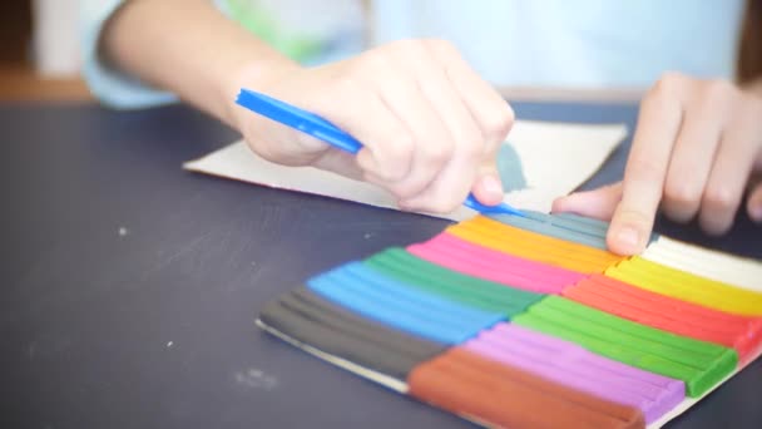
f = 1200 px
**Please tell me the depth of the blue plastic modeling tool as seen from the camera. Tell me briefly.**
The camera is 0.433 meters from the blue plastic modeling tool.

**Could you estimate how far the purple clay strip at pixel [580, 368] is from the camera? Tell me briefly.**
That's 0.352 meters.

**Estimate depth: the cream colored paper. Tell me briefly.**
Maybe 0.545 meters.

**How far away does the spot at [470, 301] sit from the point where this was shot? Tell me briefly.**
I'd say 0.378 meters.

